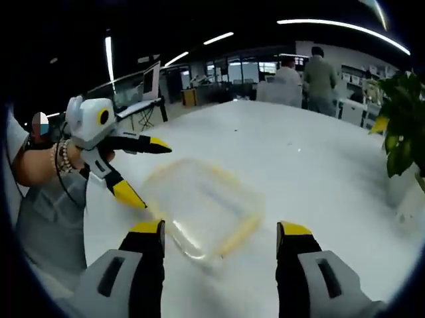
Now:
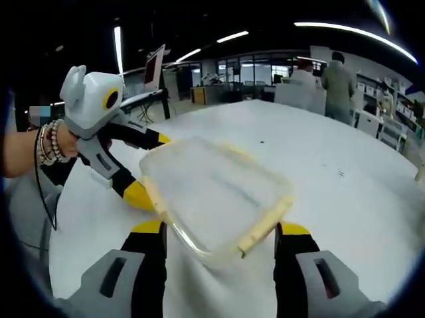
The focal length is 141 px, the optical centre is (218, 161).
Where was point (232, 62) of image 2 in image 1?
[220, 62]
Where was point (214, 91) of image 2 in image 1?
[203, 91]
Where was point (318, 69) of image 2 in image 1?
[301, 64]
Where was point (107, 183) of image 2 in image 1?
moved
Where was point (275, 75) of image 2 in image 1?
[261, 73]
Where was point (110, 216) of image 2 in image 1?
[141, 179]
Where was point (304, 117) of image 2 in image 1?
[276, 110]
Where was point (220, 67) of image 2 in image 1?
[209, 67]
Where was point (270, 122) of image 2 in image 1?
[246, 117]
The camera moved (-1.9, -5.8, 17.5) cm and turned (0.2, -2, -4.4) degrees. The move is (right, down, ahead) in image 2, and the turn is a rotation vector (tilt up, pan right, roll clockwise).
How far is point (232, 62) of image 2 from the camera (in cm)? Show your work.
Match in image 1: (220, 62)
Lens distortion: too large to triangulate
Depth ≈ 492.5 cm
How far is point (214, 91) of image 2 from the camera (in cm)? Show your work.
Match in image 1: (203, 91)
Lens distortion: too large to triangulate
Depth ≈ 476.7 cm
